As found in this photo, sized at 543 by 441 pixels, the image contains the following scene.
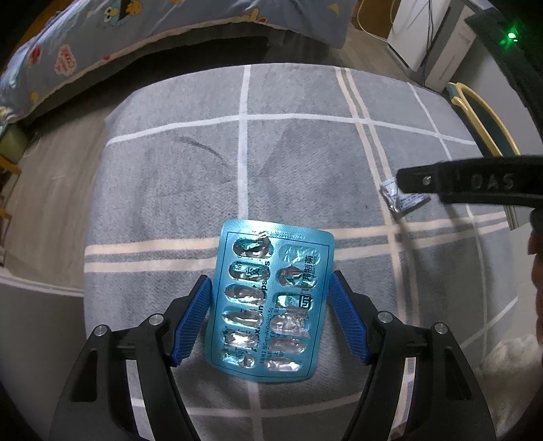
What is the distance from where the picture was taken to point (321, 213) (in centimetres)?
14.9

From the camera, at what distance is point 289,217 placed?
146 millimetres

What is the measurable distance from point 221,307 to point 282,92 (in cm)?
20.8

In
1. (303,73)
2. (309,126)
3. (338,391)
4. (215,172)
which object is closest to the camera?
(338,391)

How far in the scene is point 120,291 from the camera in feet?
0.40

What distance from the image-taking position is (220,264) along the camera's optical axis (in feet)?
0.38

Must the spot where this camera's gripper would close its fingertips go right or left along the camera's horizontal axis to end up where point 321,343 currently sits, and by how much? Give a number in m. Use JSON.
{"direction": "right", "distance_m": 0.033}

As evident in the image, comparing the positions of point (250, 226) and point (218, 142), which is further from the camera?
point (218, 142)

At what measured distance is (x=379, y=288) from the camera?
13.3cm

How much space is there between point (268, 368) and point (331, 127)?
0.654 ft

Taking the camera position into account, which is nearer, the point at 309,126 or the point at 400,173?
the point at 400,173

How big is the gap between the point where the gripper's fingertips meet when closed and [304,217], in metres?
0.05

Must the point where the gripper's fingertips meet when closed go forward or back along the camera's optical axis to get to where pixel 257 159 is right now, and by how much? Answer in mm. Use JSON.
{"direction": "forward", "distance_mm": 31}

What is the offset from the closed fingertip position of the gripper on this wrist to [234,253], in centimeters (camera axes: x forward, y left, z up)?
(-1.4, 2.1, 1.8)

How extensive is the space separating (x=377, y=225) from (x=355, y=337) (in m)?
0.10

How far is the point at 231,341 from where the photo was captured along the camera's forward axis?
0.335ft

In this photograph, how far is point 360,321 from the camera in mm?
70

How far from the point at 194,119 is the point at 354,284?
199 millimetres

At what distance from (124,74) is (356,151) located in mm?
1004

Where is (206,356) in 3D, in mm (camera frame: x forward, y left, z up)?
(101, 39, -79)

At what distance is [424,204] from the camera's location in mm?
157

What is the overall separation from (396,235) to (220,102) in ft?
0.68

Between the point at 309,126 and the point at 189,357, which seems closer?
the point at 189,357

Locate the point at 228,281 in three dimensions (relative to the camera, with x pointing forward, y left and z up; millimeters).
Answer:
(111, 24, -32)

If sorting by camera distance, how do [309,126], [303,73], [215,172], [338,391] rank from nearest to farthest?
[338,391] → [215,172] → [309,126] → [303,73]

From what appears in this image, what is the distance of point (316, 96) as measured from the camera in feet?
0.63

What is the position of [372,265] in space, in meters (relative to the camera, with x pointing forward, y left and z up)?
(0.139, -0.074, -0.031)
